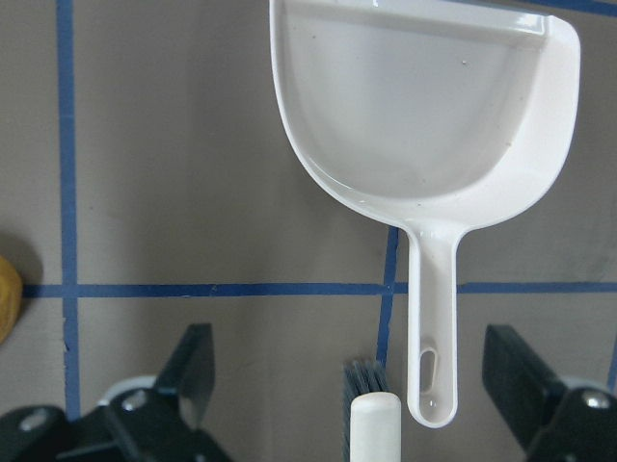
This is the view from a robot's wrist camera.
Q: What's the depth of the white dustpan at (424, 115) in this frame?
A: Approx. 35.2 cm.
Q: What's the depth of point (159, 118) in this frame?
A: Approx. 30.0 cm.
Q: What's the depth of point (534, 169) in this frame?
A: Approx. 34.4 cm.
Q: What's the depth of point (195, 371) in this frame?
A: Approx. 11.6 cm.
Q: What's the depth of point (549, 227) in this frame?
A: Approx. 38.4 cm.
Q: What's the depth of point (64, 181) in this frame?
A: Approx. 29.2 cm.
